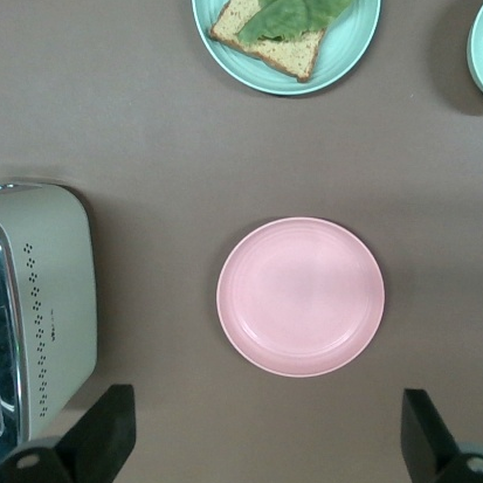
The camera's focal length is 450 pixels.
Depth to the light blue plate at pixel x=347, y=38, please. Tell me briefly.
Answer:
Approximately 497 millimeters.
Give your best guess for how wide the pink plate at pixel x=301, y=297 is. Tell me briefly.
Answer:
Looks like 200 millimeters.
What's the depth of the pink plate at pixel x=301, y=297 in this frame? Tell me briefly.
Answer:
Somewhere near 557 millimeters.
